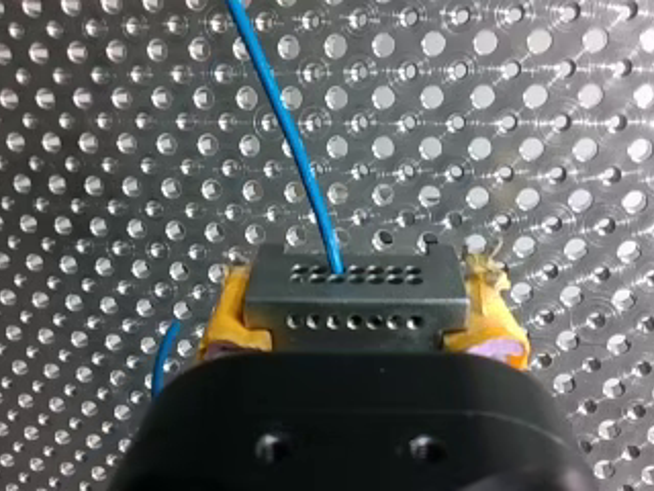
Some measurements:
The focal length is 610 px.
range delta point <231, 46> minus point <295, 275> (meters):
0.142
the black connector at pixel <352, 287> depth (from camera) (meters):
0.122
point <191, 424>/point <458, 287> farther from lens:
point <458, 287>
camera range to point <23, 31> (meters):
0.295
